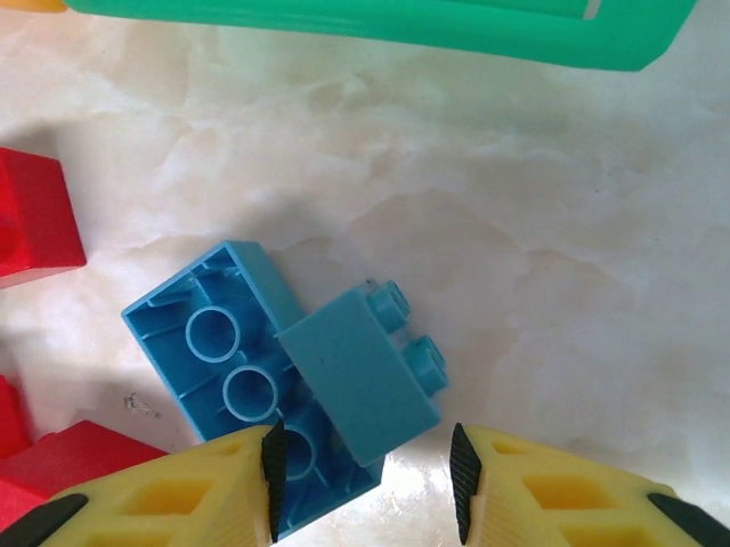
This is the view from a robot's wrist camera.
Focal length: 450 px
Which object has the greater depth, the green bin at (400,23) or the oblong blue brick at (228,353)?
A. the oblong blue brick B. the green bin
A.
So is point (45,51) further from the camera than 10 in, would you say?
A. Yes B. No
B.
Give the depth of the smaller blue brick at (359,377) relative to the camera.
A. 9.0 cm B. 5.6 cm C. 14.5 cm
A.
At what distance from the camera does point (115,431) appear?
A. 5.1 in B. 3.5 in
A.
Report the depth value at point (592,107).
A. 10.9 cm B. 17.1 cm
A.
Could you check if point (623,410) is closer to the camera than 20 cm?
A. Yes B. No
A.
